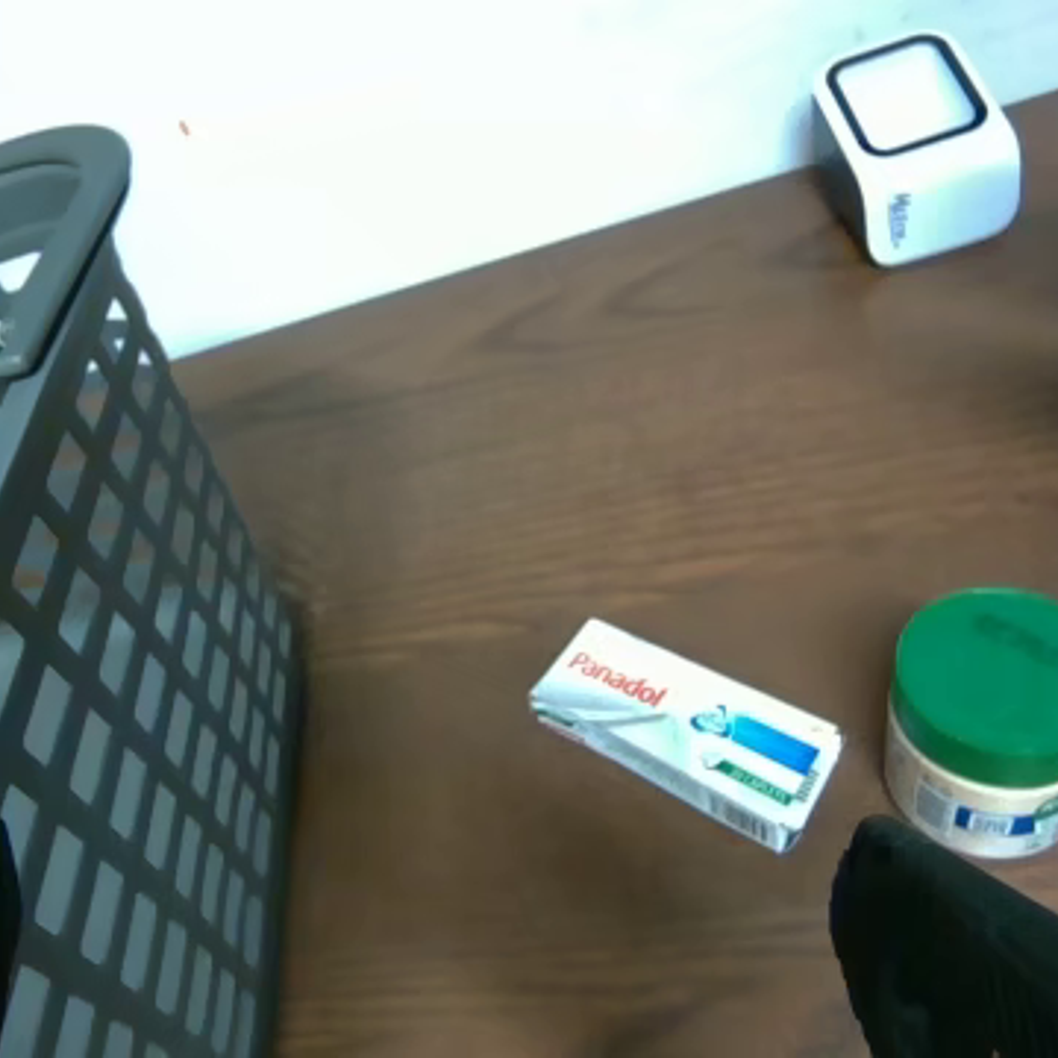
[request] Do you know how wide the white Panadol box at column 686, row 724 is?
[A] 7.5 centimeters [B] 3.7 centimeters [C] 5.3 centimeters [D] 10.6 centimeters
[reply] C
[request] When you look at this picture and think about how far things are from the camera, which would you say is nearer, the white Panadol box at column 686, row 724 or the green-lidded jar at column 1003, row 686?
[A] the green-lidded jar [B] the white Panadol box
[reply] A
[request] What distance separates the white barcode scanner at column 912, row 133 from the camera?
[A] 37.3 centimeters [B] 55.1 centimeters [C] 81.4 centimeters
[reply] B
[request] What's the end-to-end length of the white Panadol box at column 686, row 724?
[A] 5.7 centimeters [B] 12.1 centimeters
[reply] B
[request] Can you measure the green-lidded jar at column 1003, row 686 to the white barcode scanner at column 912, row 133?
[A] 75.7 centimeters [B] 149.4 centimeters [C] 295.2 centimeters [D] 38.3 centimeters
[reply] D
